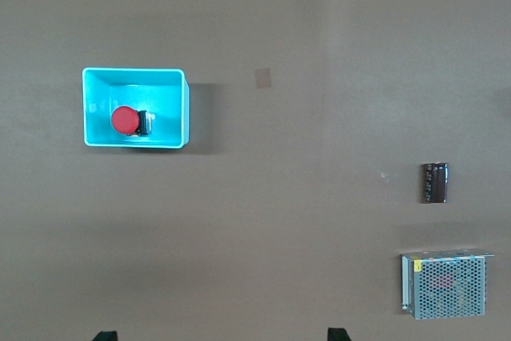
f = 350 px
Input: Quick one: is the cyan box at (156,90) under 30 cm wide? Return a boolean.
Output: True
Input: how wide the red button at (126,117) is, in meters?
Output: 0.039 m.
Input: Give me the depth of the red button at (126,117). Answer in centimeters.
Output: 49.0 cm.
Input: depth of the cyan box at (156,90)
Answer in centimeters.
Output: 56.0 cm.
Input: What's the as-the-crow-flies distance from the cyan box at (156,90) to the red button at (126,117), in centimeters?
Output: 9.5 cm.
